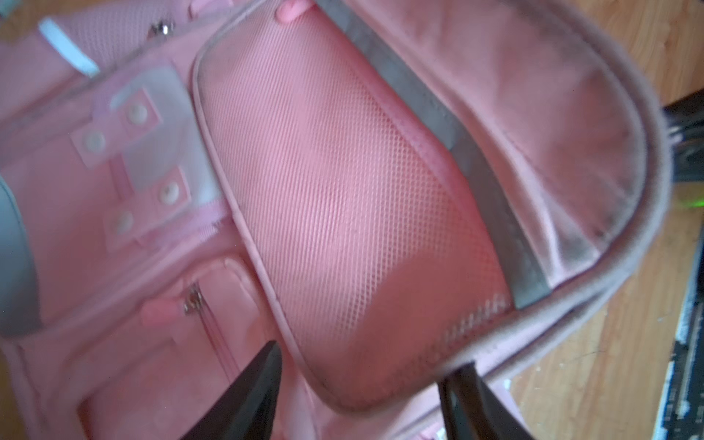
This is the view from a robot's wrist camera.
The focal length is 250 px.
[request] Is the spot at pixel (446, 411) nearer than 0.06 meters to the camera or not?
[reply] no
[request] the camera and the spot at pixel (283, 246) less than 0.3 meters apart?
[reply] yes
[request] Seen from the camera, which is farther off, the spot at pixel (79, 379) or the spot at pixel (601, 324)?
[reply] the spot at pixel (601, 324)
[request] How much farther into the scene does the spot at pixel (306, 51) lie than the spot at pixel (349, 156)?
[reply] approximately 0.023 meters
[request] Estimate how far from the lens the spot at pixel (77, 146) is.
[reply] approximately 0.152 meters
[request] The spot at pixel (306, 51) to the spot at pixel (283, 246), how far?
[reply] approximately 0.100 meters
